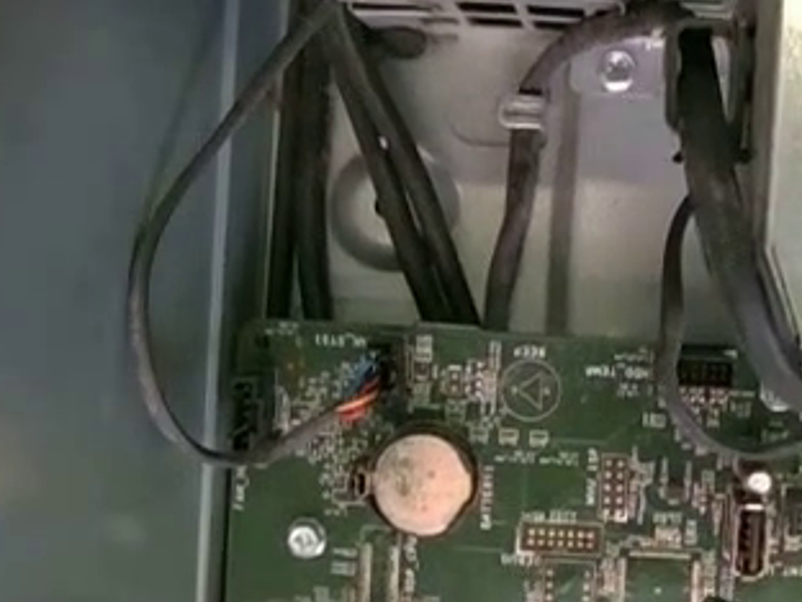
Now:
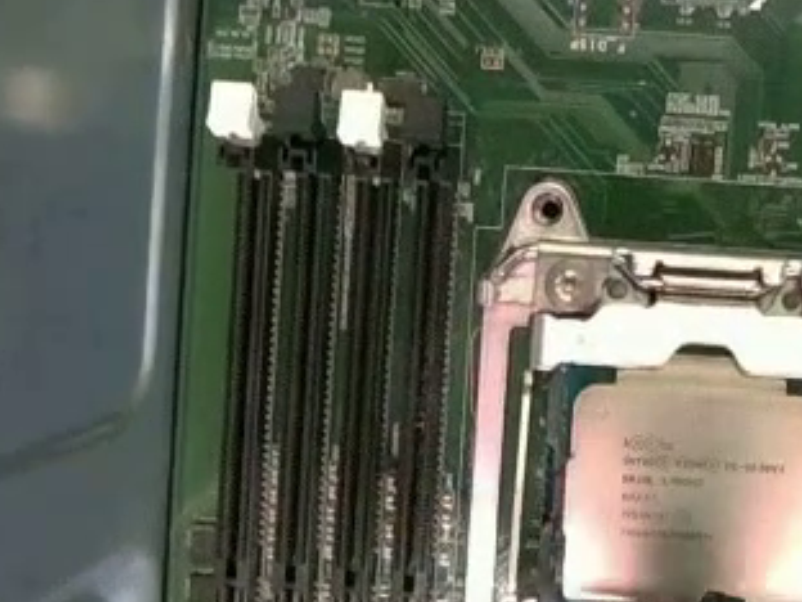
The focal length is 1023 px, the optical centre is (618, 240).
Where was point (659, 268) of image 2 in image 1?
out of view
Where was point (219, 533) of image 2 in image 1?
out of view
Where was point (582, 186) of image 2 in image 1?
out of view
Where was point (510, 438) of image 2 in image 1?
out of view
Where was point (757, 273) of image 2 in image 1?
out of view
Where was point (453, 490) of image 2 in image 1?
out of view
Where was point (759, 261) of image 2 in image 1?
out of view
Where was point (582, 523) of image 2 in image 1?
out of view
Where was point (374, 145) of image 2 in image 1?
out of view
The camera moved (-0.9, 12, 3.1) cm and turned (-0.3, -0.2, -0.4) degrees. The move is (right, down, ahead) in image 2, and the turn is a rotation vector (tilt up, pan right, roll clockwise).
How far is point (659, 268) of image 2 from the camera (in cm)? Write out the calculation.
In image 1: out of view, so can't triangulate
Depth by eye: about 17.2 cm
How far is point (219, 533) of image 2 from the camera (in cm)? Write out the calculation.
In image 1: out of view, so can't triangulate
Depth by eye: about 17.5 cm
